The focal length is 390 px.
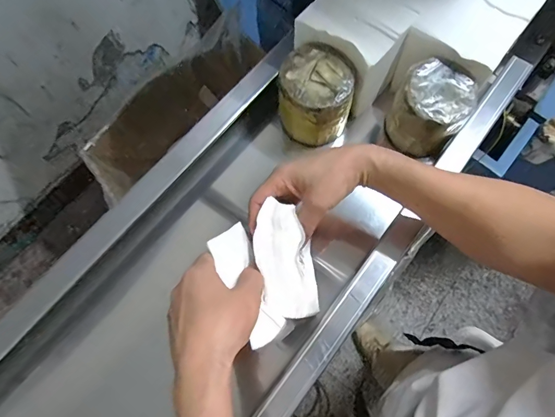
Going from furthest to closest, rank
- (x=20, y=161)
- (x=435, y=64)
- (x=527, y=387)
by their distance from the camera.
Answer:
(x=20, y=161)
(x=435, y=64)
(x=527, y=387)

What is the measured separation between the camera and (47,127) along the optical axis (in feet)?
4.080

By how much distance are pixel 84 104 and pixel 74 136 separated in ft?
0.373

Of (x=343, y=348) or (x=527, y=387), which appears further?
(x=343, y=348)

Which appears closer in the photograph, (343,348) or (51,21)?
(51,21)

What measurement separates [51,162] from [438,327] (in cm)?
144.1

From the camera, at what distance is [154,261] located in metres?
0.914

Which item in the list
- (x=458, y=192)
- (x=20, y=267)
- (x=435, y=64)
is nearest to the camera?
(x=458, y=192)

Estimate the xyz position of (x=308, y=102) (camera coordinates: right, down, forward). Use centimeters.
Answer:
(3.8, -12.8, 46.3)

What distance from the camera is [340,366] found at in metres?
1.311

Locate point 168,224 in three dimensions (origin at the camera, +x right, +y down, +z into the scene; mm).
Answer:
(-236, 35, 868)

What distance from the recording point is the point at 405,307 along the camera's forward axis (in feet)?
4.481

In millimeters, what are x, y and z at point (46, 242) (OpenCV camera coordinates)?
(-853, 127, 1509)

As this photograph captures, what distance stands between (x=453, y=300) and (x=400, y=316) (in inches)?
8.14

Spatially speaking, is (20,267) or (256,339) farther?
(20,267)

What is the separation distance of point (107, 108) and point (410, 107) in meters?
1.197

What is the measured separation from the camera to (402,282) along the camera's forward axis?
4.554 ft

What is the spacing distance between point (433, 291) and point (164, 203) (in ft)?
3.353

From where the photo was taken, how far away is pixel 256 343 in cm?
35.5

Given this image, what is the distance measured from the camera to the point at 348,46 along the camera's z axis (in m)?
0.465

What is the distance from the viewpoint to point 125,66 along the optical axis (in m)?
1.338

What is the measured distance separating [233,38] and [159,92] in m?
0.198

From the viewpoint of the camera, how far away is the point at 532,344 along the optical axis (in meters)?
1.292
